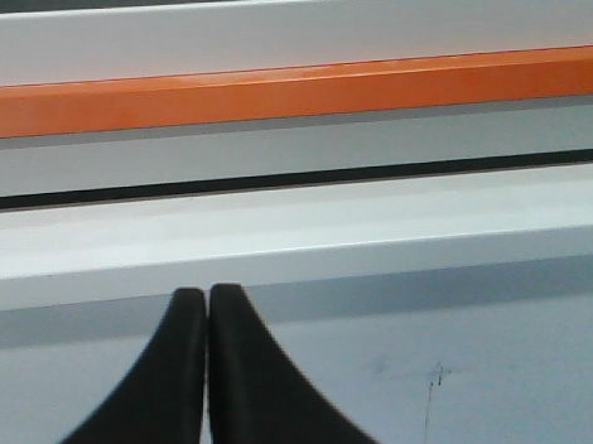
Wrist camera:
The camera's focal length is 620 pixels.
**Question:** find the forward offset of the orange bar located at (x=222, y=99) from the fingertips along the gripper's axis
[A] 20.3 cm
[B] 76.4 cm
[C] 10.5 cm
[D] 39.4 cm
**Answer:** A

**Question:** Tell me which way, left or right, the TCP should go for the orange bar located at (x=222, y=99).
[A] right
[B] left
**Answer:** A

